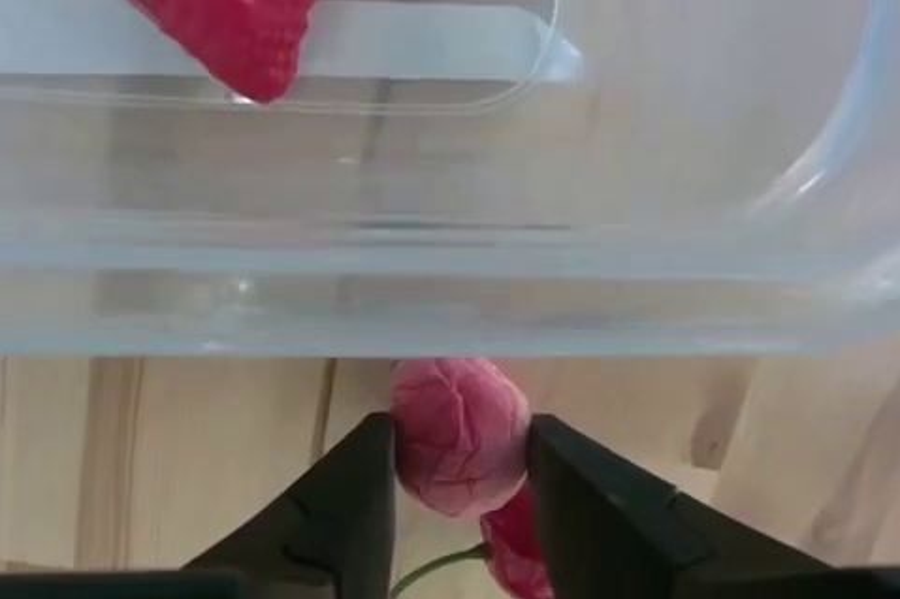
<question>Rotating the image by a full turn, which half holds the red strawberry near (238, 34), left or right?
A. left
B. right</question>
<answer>A</answer>
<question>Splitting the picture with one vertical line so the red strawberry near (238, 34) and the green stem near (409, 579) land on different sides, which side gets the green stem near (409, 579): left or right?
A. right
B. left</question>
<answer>A</answer>
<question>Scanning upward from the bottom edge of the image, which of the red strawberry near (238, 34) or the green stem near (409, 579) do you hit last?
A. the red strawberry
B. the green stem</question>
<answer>A</answer>
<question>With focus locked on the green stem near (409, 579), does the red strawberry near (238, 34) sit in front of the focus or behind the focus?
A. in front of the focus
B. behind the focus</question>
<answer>A</answer>
